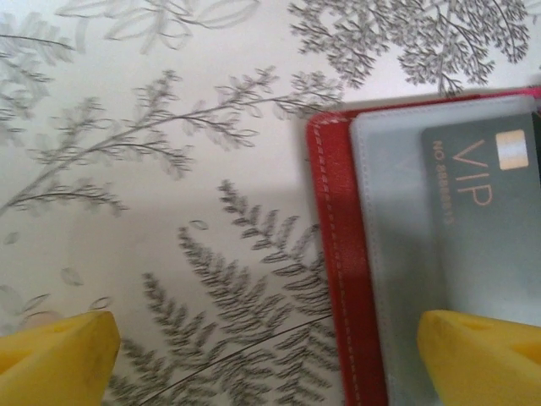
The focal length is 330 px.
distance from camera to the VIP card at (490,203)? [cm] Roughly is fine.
10 cm
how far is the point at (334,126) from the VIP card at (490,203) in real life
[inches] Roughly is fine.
2 in
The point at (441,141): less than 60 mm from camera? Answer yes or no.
No
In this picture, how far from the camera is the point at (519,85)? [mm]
112 mm
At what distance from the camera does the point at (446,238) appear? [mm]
98 mm
